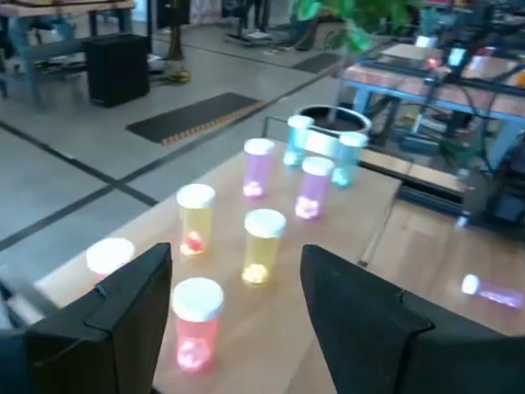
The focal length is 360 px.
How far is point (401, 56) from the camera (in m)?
1.804
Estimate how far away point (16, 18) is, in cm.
291.2
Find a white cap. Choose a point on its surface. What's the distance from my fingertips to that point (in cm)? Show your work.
Where the fingertips would meet: at (244, 262), depth ≈ 11.0 cm
White cap: at (198, 293), depth ≈ 19.7 cm
Forward = object depth − fingertip depth = 19.7 − 11.0 = 8.7 cm
Right of the fingertips ≈ -1.7 cm
Down from the fingertips ≈ 3.3 cm
Straight-line distance = √(forward² + right² + down²) = √(8.7² + (-1.7)² + 3.3²) = 9.5 cm
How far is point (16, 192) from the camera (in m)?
2.112
